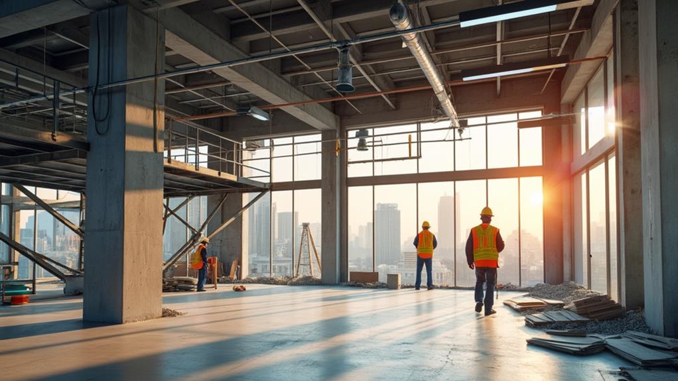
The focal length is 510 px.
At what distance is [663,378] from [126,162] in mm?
8979

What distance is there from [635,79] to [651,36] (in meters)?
2.00

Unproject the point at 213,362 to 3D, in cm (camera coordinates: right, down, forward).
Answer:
(-154, 210, 629)

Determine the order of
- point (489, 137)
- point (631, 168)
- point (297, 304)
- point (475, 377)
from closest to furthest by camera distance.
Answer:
1. point (475, 377)
2. point (631, 168)
3. point (297, 304)
4. point (489, 137)

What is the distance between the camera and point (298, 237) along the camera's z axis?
2216cm

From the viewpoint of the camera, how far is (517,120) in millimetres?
16562

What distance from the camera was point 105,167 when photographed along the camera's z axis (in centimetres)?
997

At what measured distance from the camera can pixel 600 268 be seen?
12.8 m

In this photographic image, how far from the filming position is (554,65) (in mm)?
10812

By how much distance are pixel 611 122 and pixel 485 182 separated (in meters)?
7.30

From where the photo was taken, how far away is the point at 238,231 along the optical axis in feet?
73.0

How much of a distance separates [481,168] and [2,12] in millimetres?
14762

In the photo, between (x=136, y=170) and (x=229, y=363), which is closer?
(x=229, y=363)

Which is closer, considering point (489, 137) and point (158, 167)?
point (158, 167)

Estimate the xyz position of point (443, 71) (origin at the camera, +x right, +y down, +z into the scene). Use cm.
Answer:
(343, -391, 1688)

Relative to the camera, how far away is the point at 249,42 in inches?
582

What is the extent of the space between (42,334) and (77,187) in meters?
9.92

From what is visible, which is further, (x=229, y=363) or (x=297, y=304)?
(x=297, y=304)

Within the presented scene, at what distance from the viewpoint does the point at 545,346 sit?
719cm

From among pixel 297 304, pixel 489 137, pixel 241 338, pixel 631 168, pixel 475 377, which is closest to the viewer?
pixel 475 377

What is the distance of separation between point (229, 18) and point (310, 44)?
2486 millimetres

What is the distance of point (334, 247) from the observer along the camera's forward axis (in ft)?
65.5

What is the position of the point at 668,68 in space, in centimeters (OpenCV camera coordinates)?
(488, -181, 762)
